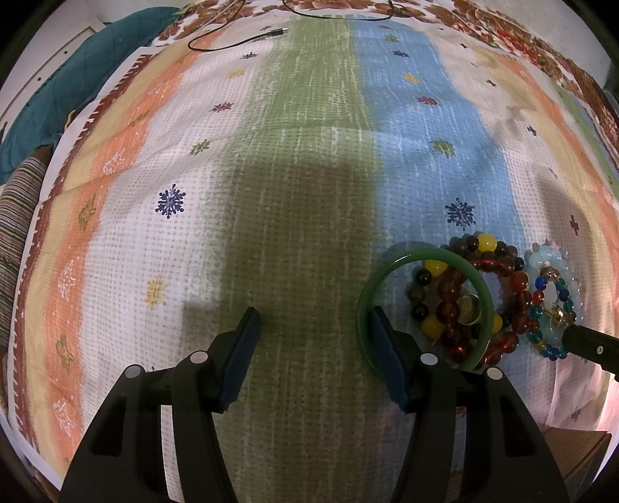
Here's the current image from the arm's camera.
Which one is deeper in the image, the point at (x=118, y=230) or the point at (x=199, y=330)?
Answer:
The point at (x=118, y=230).
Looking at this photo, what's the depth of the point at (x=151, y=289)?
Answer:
11.7cm.
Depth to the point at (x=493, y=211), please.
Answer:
12.6cm.
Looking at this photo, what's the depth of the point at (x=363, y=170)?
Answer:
13.9cm.
